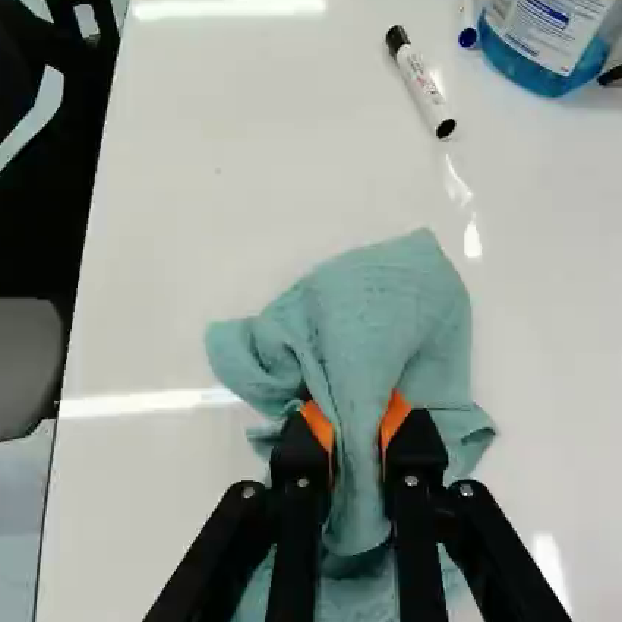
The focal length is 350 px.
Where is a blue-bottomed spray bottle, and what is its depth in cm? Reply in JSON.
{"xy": [553, 31], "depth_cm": 25.5}
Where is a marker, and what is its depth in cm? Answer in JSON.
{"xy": [420, 84], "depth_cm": 28.2}
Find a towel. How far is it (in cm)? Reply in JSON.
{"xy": [378, 321], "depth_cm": 14.4}
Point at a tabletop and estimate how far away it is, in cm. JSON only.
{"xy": [193, 169], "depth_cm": 26.6}
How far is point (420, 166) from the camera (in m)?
0.271
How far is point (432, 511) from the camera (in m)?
0.115
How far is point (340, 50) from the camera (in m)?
0.312
